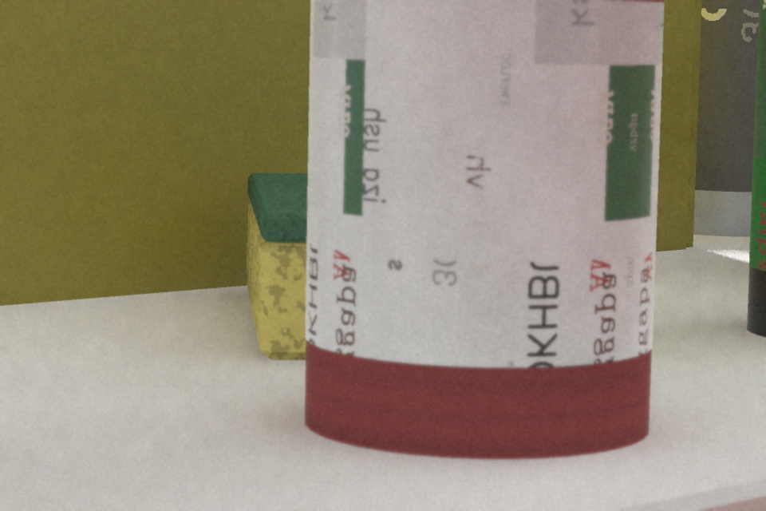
Find the real distance, not the image one, between the spot at column 321, row 360 and the spot at column 286, row 114. Give it in inches. No need to be exact.
Answer: A straight line from the spot at column 321, row 360 to the spot at column 286, row 114 would be 8 inches long.
the depth at the spot at column 412, row 503 (inches)? No need to be exact.
Answer: The camera is separated from the spot at column 412, row 503 by 12 inches.
How far away does the spot at column 321, row 360 sit from the point where this was shot (inches)? No need to be exact.
Answer: The spot at column 321, row 360 sits 14 inches from the camera.
